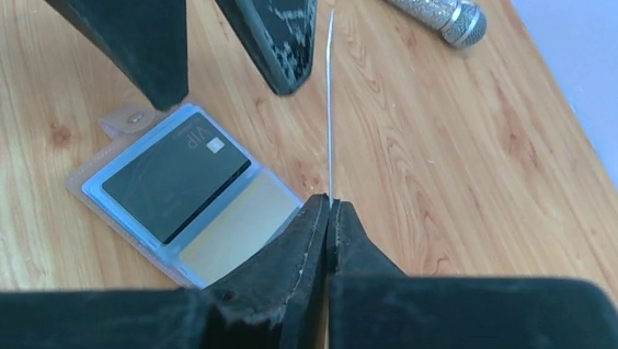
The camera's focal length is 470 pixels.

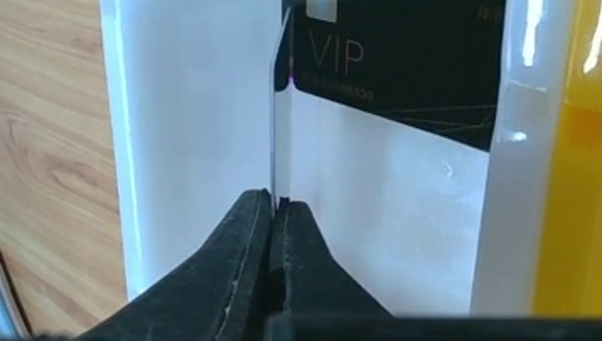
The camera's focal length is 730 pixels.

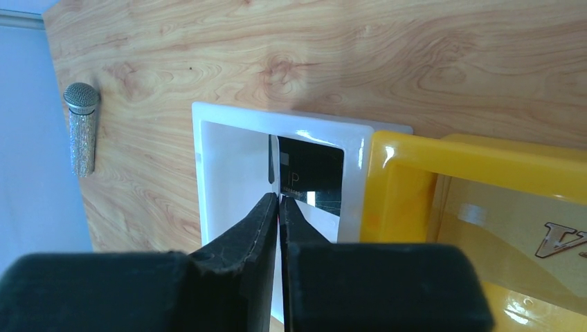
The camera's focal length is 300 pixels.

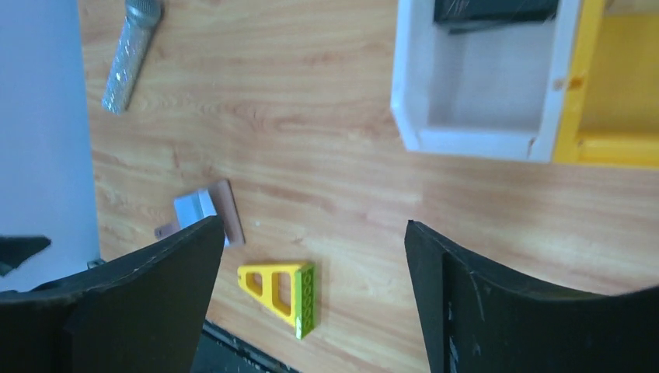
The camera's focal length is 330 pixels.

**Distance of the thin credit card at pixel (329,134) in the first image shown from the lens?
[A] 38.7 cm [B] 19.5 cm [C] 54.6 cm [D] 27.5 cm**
A

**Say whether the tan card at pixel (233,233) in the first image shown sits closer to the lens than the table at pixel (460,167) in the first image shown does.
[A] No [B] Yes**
B

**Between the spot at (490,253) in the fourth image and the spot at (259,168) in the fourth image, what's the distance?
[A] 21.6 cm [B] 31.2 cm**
B

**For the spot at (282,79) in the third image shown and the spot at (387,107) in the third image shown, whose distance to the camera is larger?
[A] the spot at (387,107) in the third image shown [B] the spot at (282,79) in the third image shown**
B

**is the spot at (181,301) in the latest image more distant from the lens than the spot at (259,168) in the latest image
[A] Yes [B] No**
B

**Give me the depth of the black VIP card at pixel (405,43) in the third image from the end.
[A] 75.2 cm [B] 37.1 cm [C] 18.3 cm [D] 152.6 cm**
C

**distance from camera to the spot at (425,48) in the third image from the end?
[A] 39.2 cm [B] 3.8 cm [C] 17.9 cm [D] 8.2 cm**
C

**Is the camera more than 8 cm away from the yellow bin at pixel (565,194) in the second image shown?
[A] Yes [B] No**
A

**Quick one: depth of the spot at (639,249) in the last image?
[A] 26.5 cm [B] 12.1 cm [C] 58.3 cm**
A

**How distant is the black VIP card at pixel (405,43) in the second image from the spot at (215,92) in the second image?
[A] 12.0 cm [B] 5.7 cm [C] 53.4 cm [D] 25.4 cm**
B

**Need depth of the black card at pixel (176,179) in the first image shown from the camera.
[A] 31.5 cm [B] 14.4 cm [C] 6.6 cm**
A

